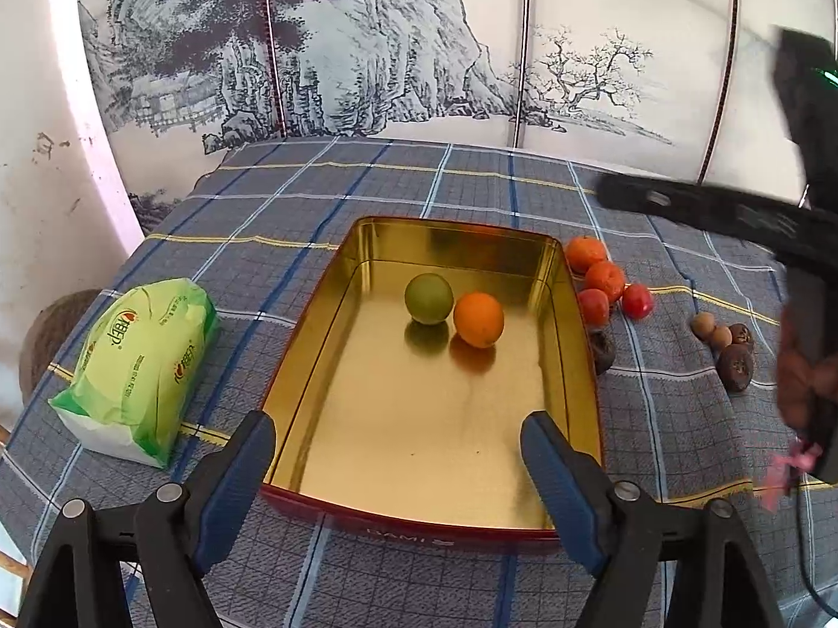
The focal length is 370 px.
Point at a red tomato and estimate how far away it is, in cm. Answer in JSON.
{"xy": [636, 300], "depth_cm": 27.1}
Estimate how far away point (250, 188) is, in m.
0.482
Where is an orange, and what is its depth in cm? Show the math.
Position in the image: (479, 316)
Opposite edges: (478, 292), (478, 347)
Size in pixels = 347 − 292 = 55 px
Actual size ≈ 3.9 cm
Distance from the camera = focal length × actual size ÷ size in pixels = 370 × 3.9 ÷ 55 = 26.2 cm
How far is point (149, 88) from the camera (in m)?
0.569
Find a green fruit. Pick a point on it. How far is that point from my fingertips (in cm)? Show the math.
Where the fingertips would meet: at (397, 413), depth ≈ 13.1 cm
Green fruit: at (429, 300), depth ≈ 26.1 cm
Ahead = object depth − fingertip depth = 26.1 − 13.1 = 13.0 cm
Right of the fingertips ≈ 2.2 cm
Down from the fingertips ≈ -4.6 cm
Distance = √(ahead² + right² + down²) = √(13.0² + 2.2² + (-4.6)²) = 14.0 cm
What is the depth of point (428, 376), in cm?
24.9
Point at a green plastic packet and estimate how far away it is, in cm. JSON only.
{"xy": [123, 403], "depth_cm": 17.1}
